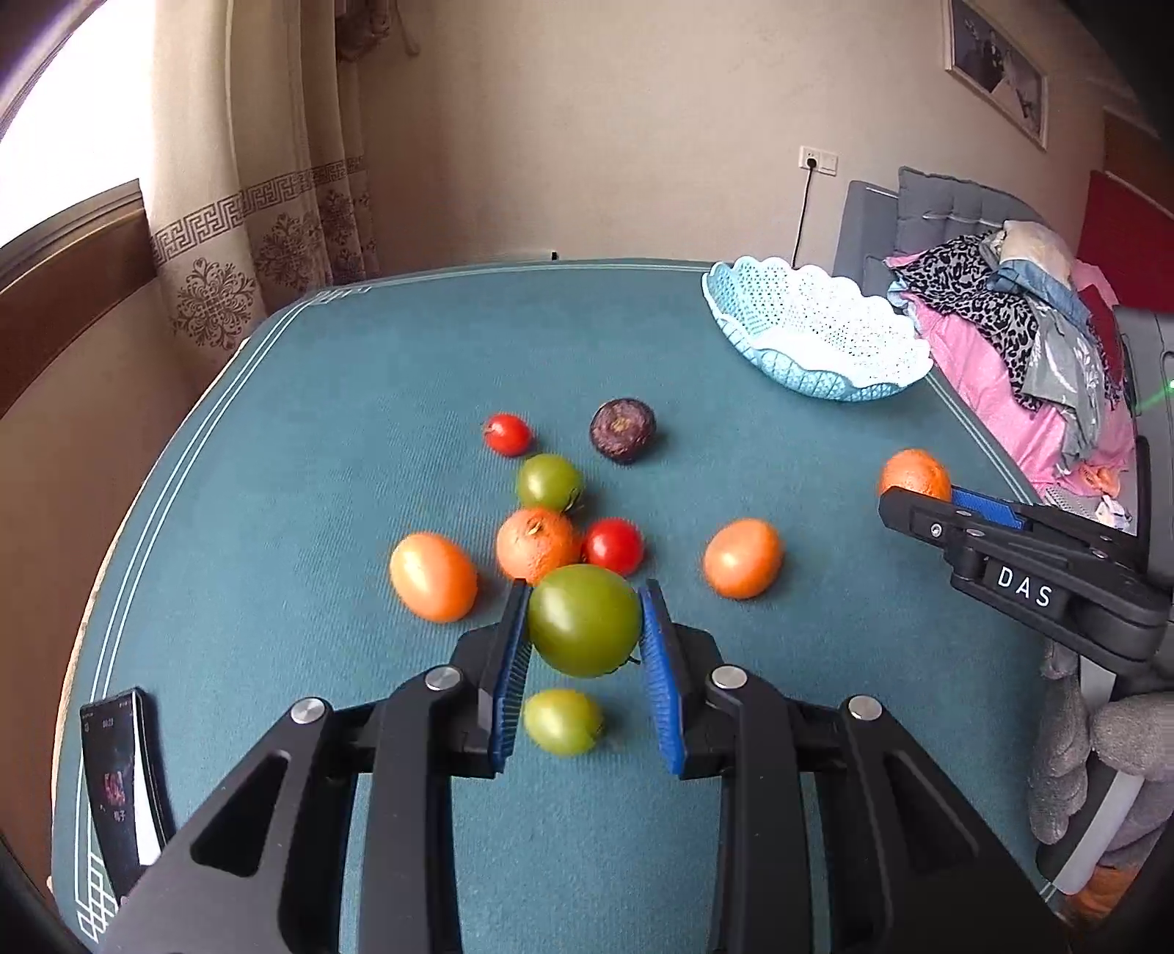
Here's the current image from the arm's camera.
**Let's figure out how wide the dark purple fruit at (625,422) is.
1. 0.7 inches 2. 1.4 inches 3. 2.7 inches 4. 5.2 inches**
2

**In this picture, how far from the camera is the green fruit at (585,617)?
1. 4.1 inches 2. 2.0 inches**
1

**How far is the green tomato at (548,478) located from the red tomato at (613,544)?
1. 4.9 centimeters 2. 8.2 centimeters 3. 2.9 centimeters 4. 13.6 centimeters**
1

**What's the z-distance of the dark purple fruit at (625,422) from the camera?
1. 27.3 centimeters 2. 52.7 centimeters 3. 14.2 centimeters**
1

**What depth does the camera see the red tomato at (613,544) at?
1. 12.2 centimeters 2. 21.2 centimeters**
2

